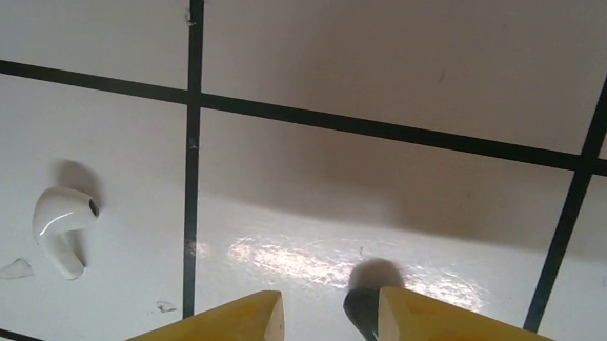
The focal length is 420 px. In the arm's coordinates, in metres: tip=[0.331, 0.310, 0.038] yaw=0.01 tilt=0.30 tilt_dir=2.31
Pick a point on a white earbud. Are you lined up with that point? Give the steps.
White earbud: pixel (62, 232)
Going straight down, the gripper lands at: (347, 259)
Gap right in the image ≈ -0.085 m
Gap up in the image ≈ 0.006 m
Image right, in the arm's axes = (cos(yaw), sin(yaw)) = (cos(0.01), sin(0.01)) = (1.000, 0.010)
Image up, in the arm's axes = (-sin(yaw), cos(yaw)) = (-0.010, 1.000)
Move = gap right · image right + gap up · image up = -0.085 · (1.000, 0.010) + 0.006 · (-0.010, 1.000) = (-0.085, 0.005) m
New position = tip + move = (0.331, 0.310) + (-0.085, 0.005) = (0.246, 0.315) m
Distance to move = √((-0.085)² + 0.005²) = 0.085 m
Lined up (within 0.02 m)? 0.085 ≥ 0.02, so no
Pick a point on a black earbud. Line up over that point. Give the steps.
Black earbud: pixel (363, 308)
Going straight down, the gripper lands at: (347, 259)
Gap right in the image ≈ 0.005 m
Gap up in the image ≈ -0.013 m
Image right, in the arm's axes = (cos(yaw), sin(yaw)) = (cos(0.01), sin(0.01)) = (1.000, 0.010)
Image up, in the arm's axes = (-sin(yaw), cos(yaw)) = (-0.010, 1.000)
Move = gap right · image right + gap up · image up = 0.005 · (1.000, 0.010) + (-0.013) · (-0.010, 1.000) = (0.005, -0.013) m
New position = tip + move = (0.331, 0.310) + (0.005, -0.013) = (0.336, 0.297) m
Distance to move = √(0.005² + (-0.013)²) = 0.014 m
Lined up before moving (within 0.02 m)? 0.014 < 0.02, so yes
